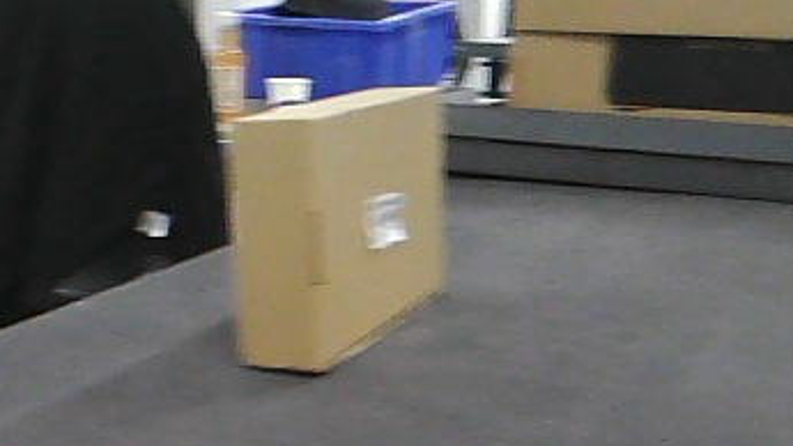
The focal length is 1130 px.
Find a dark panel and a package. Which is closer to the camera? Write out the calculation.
Dark panel: at (732, 77), depth ≈ 124.6 cm
Package: at (339, 231), depth ≈ 68.3 cm
Depths: 68.3 < 124.6
Closer to the camera: package
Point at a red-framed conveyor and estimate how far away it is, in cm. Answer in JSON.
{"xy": [681, 426], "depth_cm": 61.5}
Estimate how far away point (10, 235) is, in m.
1.148
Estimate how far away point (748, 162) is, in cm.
110.2
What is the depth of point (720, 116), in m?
1.267
